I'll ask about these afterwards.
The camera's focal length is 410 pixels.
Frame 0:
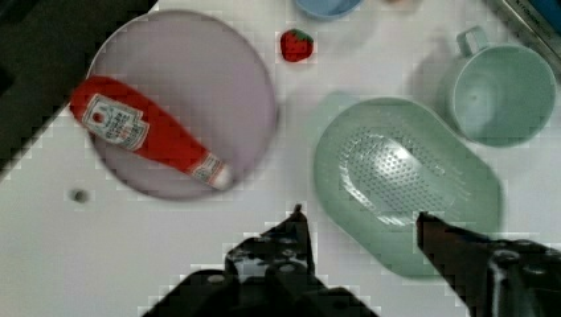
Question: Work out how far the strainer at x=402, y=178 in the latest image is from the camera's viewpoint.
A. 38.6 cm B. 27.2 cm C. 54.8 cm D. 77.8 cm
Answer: C.

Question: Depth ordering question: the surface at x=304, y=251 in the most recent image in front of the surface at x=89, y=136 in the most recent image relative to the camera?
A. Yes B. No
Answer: A.

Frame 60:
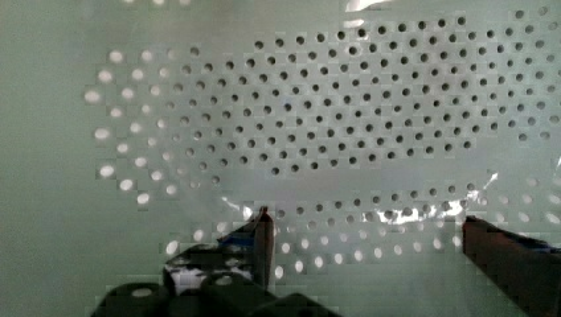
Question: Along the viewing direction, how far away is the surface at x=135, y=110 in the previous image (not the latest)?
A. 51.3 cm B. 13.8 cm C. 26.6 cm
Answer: A.

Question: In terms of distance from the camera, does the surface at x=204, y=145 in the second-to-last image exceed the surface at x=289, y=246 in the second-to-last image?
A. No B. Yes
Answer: B.

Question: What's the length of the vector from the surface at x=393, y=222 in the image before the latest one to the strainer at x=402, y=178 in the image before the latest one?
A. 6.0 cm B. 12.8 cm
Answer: A.

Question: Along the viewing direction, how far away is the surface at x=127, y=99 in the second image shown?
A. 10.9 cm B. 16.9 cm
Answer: B.

